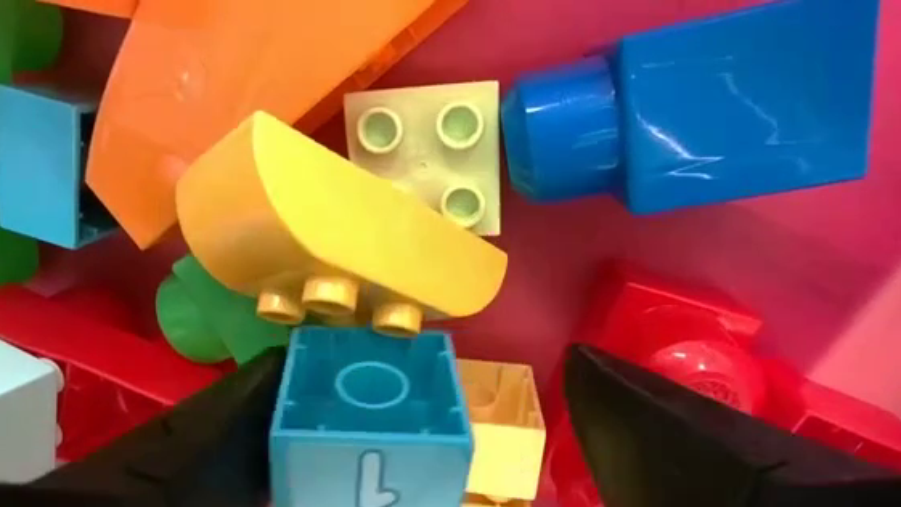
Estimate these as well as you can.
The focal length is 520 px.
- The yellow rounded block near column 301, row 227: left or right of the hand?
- Left, I think.
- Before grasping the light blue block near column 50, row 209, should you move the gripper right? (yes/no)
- No
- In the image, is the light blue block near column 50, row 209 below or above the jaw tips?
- In the image, the light blue block near column 50, row 209 is above the jaw tips.
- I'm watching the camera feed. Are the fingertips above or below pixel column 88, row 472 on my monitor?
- The fingertips appear above pixel column 88, row 472 in the picture.
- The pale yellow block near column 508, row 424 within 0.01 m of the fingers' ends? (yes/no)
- No
